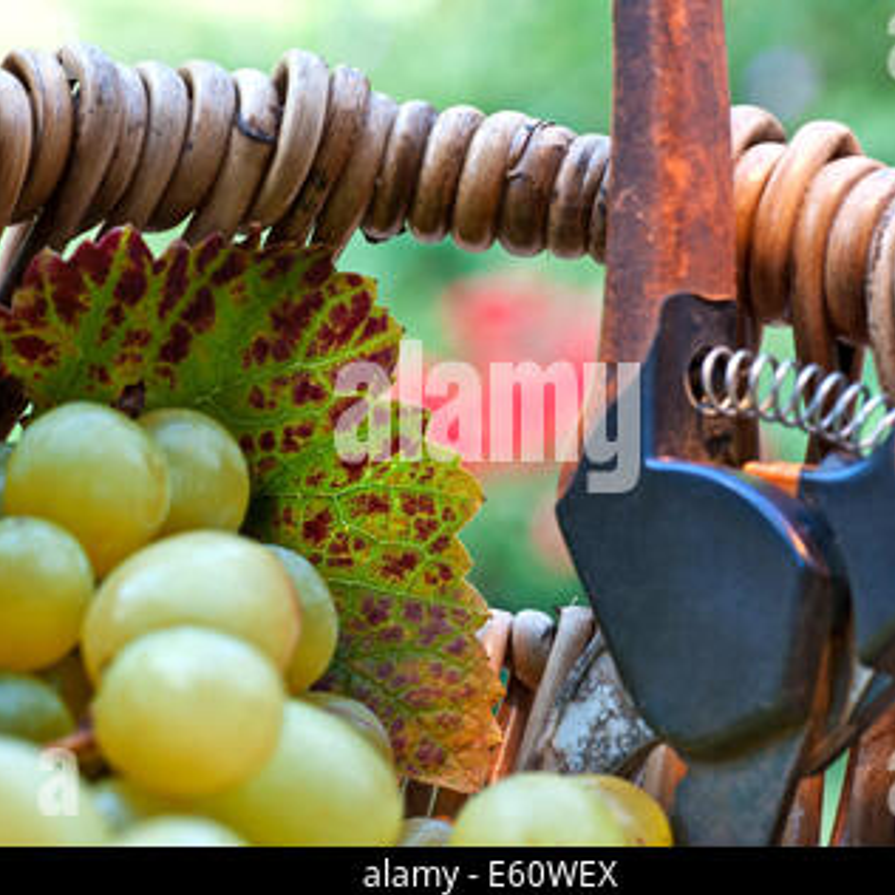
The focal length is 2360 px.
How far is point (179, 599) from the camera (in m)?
0.237
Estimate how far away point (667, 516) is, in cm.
25.4
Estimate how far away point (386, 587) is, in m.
0.295
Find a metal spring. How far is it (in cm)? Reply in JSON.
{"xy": [794, 397], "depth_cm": 25.5}
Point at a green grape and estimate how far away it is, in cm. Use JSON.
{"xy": [194, 596], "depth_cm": 23.7}
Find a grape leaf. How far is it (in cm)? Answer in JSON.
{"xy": [287, 440], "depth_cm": 29.0}
